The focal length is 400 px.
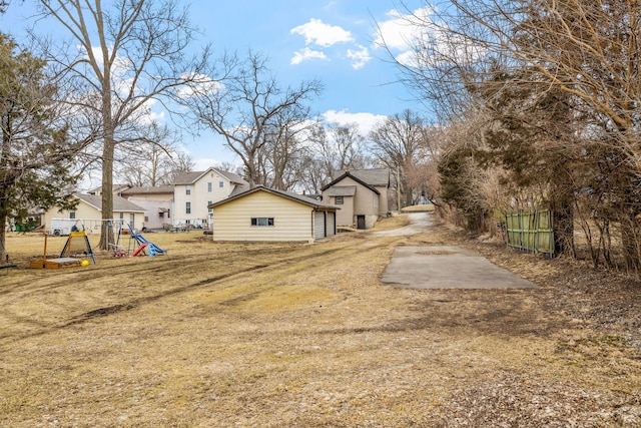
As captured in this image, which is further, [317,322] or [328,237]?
[328,237]

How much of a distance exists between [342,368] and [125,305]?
17.4 ft

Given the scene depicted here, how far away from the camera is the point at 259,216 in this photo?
24.6 metres

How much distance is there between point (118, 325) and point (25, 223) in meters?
11.3

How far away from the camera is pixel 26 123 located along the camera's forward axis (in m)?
10.3

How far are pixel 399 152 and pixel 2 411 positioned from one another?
5926 cm

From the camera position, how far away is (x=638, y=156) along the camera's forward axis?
4645mm

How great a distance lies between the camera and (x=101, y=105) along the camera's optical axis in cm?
1188

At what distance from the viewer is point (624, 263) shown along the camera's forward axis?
7.54 m

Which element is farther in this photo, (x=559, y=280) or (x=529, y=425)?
(x=559, y=280)

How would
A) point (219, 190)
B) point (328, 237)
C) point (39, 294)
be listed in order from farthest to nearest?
point (219, 190), point (328, 237), point (39, 294)

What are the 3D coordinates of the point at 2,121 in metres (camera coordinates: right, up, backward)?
(-8.33, 2.42, -10.38)

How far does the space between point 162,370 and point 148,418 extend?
3.50 feet

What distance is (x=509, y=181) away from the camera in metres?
9.97

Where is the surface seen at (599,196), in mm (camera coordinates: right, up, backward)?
(5346, 326, -7586)

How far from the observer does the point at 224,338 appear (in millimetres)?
5219

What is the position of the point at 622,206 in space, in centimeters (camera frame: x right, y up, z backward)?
(536, 12, -702)

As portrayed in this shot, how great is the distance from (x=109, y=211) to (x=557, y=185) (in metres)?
18.1

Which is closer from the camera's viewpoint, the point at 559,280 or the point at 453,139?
the point at 559,280

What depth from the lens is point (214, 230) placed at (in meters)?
25.1

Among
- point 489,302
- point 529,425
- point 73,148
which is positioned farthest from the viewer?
point 73,148

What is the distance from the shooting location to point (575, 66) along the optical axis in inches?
195

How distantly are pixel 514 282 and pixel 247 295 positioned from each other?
5902 millimetres
